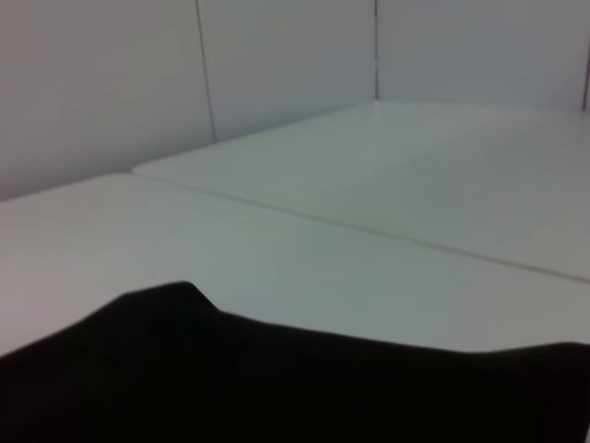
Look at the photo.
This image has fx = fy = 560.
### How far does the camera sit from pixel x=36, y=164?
74.9 cm

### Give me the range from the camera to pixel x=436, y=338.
32.4 cm

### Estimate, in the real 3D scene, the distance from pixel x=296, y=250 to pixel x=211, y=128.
50.9 cm

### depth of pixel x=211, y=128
92.0 cm

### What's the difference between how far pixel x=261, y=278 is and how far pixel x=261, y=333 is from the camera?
8.7 cm

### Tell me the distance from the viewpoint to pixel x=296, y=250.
46.5 cm

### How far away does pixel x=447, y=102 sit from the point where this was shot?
105.8 cm

